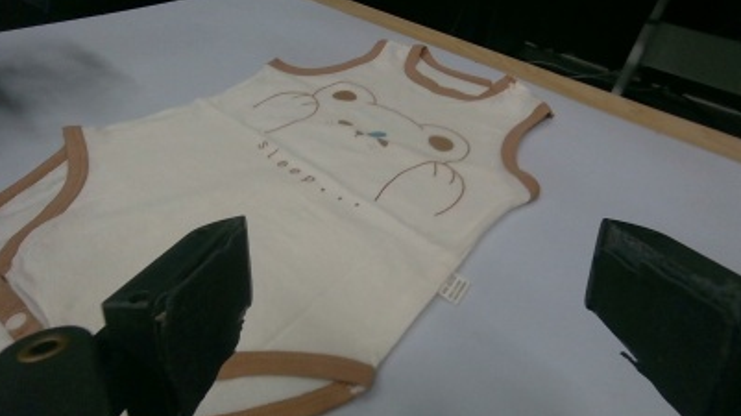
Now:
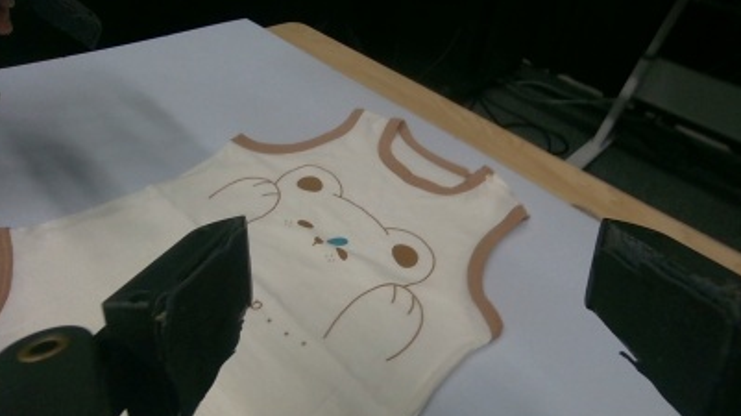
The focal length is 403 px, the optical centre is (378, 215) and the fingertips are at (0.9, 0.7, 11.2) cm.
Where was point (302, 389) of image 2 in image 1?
[361, 235]
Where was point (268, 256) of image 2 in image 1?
[315, 145]
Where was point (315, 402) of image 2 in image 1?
[374, 243]
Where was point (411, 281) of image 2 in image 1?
[449, 160]
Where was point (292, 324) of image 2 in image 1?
[344, 191]
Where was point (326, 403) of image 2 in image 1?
[384, 244]
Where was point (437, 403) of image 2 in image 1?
[486, 242]
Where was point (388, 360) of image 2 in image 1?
[437, 214]
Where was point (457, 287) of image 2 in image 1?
[493, 164]
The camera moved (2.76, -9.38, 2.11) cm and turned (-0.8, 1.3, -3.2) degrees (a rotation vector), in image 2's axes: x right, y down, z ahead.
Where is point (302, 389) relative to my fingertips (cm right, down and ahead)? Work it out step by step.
Same point in image 1: (361, 235)
Lens distortion: small
With the camera's turn undone = (361, 235) rotated by (0.8, -1.3, 3.2) degrees = (351, 228)
Shift in y = 228 - 389 = -161 px
Pixels from centre = 228 - 215 = 13 px
Depth = (focal length × move down - pixels from centre × move ahead) / shift = (403 × (-9.38) - 13 × 2.11) / (-161) = (-3780.14 - 27.43) / (-161) = -3807.57 / (-161) = 23.6 cm
Right of the camera = (x - centre x) × depth / focal length = (302 - 378) × 23.6 / 403 = -4.5 cm
Down from the camera = (y - centre y) × depth / focal length = (389 - 215) × 23.6 / 403 = 10.2 cm
Offset = (right, down, depth) - fingertips = (-4.5, 10.2, 23.6) - (0.9, 0.7, 11.2) = (-5.4, 9.5, 12.4) cm
Between the fingers? no
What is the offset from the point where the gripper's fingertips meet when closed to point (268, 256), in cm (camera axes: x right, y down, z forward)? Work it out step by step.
Same point in image 1: (315, 145)
Lens distortion: small
With the camera's turn undone = (315, 145) rotated by (0.8, -1.3, 3.2) degrees = (310, 135)
Shift in y = 135 - 256 = -121 px
Pixels from centre = 135 - 215 = -80 px
Depth = (focal length × move down - pixels from centre × move ahead) / shift = (403 × (-9.38) - (-80) × 2.11) / (-121) = (-3780.14 - (-168.8)) / (-121) = -3611.34 / (-121) = 29.8 cm
Right of the camera = (x - centre x) × depth / focal length = (268 - 378) × 29.8 / 403 = -8.1 cm
Down from the camera = (y - centre y) × depth / focal length = (256 - 215) × 29.8 / 403 = 3.0 cm
Offset = (right, down, depth) - fingertips = (-8.1, 3.0, 29.8) - (0.9, 0.7, 11.2) = (-9.0, 2.3, 18.6) cm
Between the fingers? no
